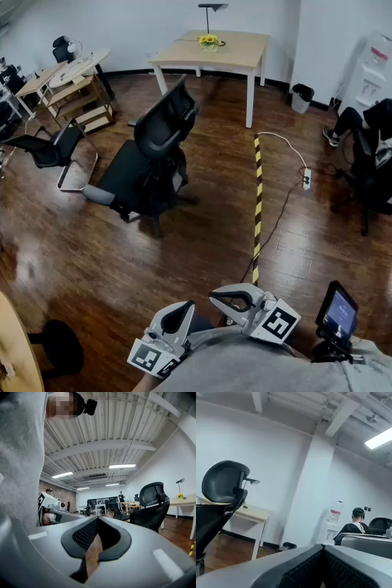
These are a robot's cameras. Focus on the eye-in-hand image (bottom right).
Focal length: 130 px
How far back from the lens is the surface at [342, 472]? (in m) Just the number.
2.70
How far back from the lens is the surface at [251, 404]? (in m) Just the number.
2.47
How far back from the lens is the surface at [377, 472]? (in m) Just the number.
2.79
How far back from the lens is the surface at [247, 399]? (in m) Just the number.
2.46
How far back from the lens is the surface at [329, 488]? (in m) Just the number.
2.64
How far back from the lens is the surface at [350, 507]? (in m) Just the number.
2.67
